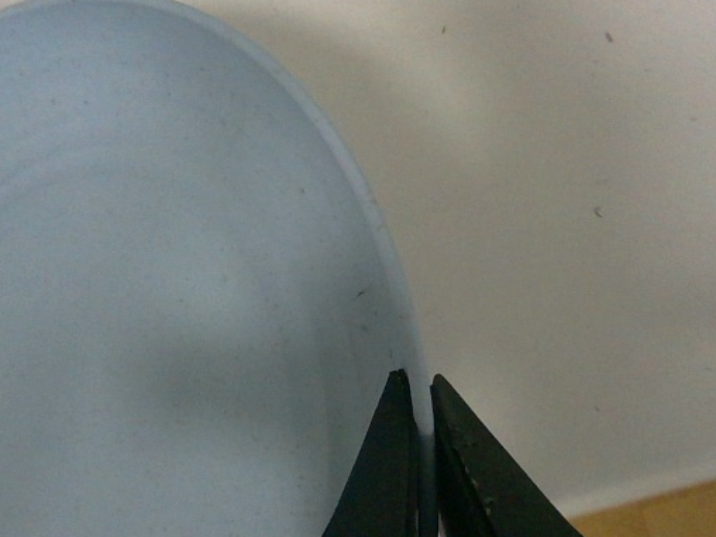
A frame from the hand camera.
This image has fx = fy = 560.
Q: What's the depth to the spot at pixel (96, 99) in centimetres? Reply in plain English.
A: The spot at pixel (96, 99) is at a depth of 15.2 centimetres.
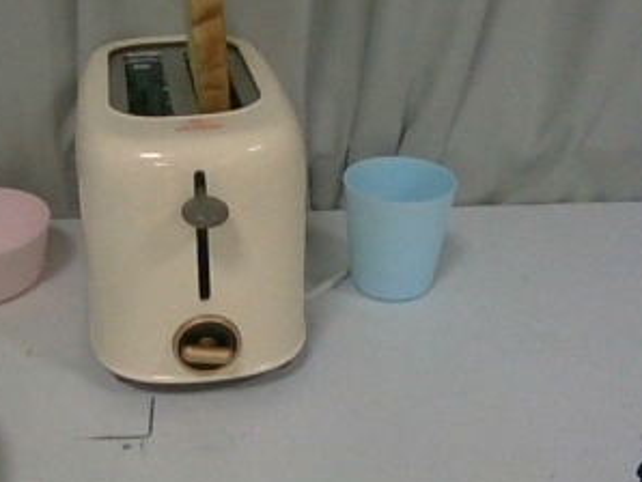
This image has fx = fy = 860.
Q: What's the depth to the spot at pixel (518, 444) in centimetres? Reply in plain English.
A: The spot at pixel (518, 444) is at a depth of 49.2 centimetres.
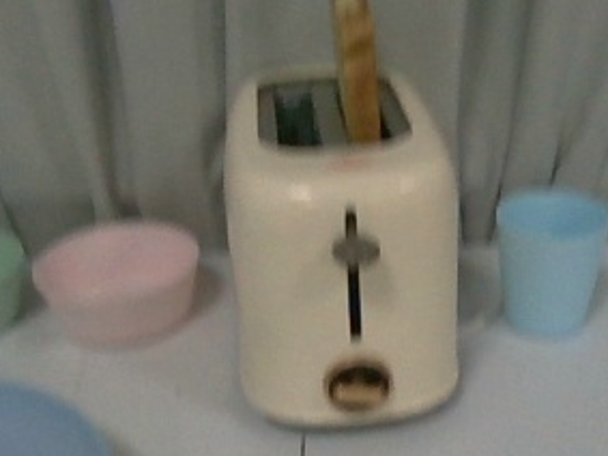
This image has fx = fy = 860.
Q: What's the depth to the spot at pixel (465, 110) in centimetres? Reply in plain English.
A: The spot at pixel (465, 110) is at a depth of 63.9 centimetres.
